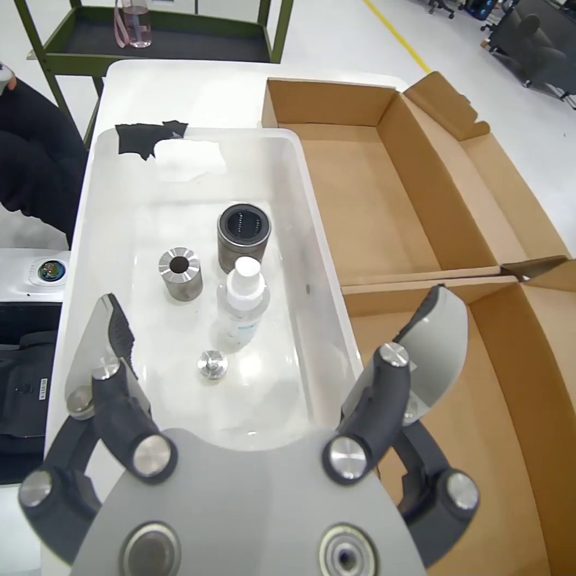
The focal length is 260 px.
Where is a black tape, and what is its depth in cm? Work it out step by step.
Pixel: (142, 139)
Endpoints: (150, 124), (152, 156)
Apparent size = √((152 - 150)² + (156 - 124)²) = 32 px
Actual size ≈ 3.0 cm
Distance from the camera = focal length · actual size / apparent size = 260 · 3.0 / 32 = 24.4 cm
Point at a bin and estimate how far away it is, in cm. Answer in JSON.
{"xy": [87, 229], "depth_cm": 20.4}
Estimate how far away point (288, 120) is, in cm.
41.2
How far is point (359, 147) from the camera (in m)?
0.416
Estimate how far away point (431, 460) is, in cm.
7.5
